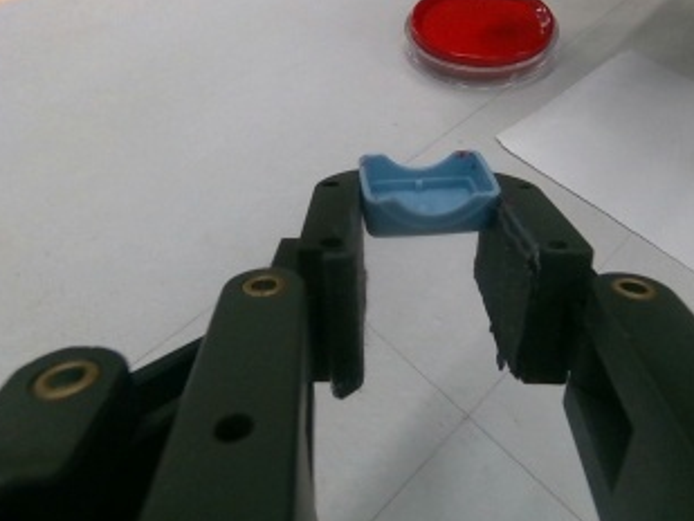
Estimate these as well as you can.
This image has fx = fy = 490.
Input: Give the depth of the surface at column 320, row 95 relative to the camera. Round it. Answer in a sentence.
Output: The surface at column 320, row 95 has a depth from the camera of 25cm.
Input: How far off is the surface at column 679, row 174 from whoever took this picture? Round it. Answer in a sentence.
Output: The camera sees the surface at column 679, row 174 at a depth of 20cm.
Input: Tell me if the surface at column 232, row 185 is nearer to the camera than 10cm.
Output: No.
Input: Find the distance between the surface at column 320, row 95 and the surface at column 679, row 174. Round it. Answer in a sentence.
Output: Going straight from the surface at column 320, row 95 to the surface at column 679, row 174 covers 17cm.
